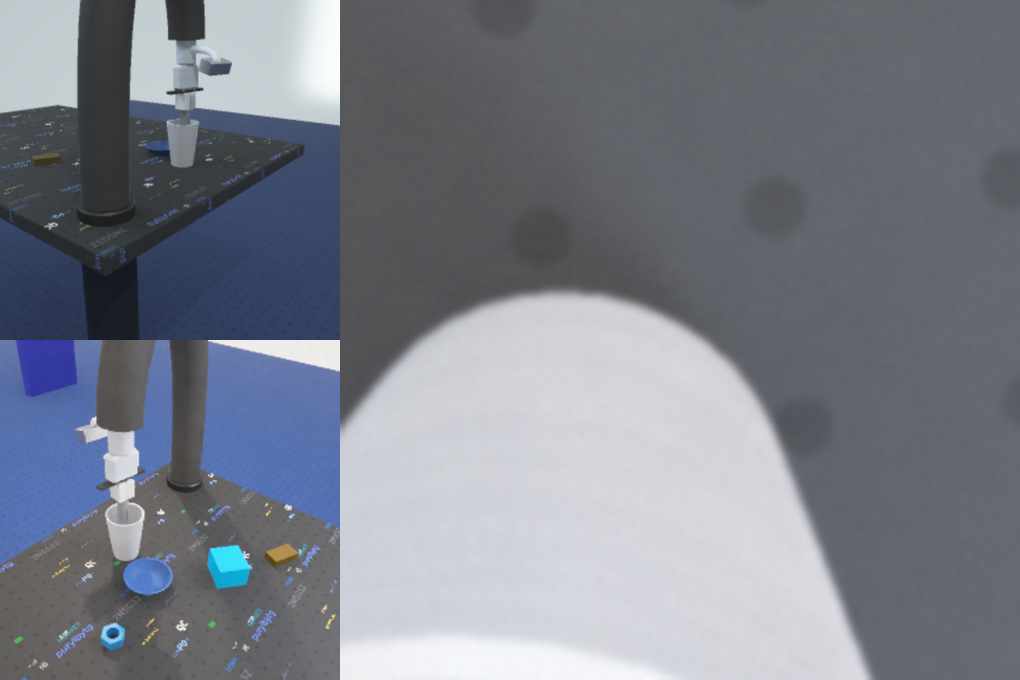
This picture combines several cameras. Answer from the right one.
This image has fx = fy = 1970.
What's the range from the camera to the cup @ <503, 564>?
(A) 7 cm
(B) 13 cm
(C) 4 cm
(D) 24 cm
(B) 13 cm
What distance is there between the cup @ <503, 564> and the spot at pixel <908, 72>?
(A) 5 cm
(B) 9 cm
(B) 9 cm
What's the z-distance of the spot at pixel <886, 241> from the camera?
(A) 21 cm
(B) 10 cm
(A) 21 cm
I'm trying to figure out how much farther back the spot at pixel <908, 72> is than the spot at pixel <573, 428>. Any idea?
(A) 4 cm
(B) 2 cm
(A) 4 cm
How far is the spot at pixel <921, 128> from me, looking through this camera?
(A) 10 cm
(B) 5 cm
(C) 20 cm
(C) 20 cm
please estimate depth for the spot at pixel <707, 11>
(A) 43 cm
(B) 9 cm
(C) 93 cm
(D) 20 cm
(D) 20 cm
